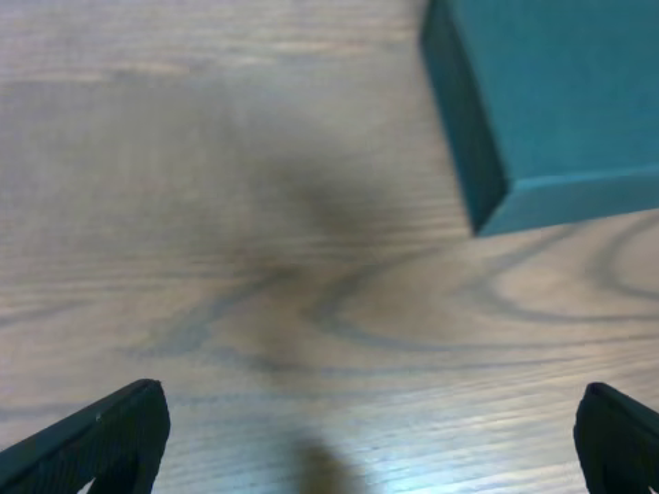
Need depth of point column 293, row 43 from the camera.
Approx. 0.380 metres
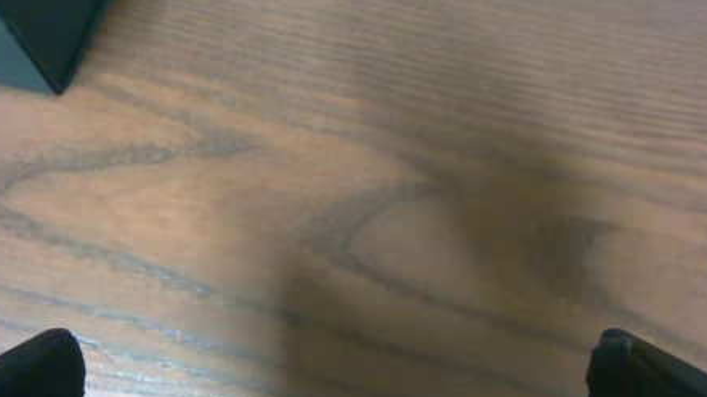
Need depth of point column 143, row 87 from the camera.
Approx. 0.222 metres
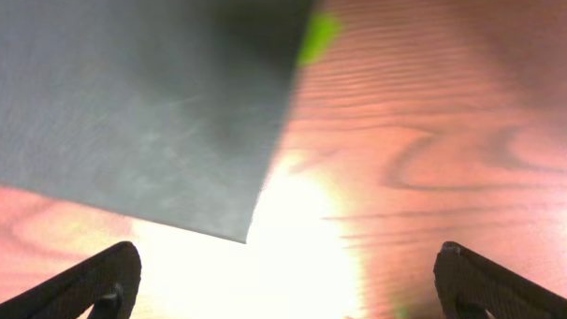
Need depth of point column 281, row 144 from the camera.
Approx. 0.251 metres
